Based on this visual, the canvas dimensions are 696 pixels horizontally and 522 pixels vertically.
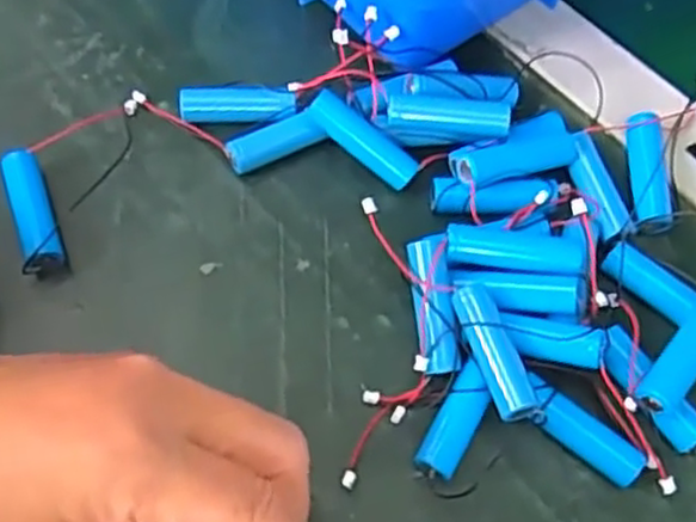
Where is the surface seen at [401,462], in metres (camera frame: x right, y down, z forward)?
(0.019, 0.072, 0.296)

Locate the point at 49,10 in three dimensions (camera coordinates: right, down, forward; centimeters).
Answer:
(-13.7, -11.5, 38.0)

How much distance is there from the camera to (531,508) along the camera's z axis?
292mm

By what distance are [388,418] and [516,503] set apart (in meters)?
0.05

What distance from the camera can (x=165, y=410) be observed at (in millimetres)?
220

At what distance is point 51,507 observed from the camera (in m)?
0.20

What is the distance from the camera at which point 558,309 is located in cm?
30.6

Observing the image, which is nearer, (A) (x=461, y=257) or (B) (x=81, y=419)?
(B) (x=81, y=419)

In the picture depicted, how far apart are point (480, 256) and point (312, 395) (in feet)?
0.27

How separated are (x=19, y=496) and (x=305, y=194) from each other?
176 mm

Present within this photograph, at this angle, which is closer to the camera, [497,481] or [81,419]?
[81,419]

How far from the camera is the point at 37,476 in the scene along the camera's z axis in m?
0.20

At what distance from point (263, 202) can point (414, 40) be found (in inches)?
3.62

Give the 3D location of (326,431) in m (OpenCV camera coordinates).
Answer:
(-0.008, 0.062, 0.299)

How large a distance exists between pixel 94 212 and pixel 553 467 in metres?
0.20

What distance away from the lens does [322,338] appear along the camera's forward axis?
1.036ft

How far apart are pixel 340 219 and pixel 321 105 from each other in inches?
1.85

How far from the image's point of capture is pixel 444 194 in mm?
333

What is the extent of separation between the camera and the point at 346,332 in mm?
318

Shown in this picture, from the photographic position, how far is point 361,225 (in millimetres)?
339
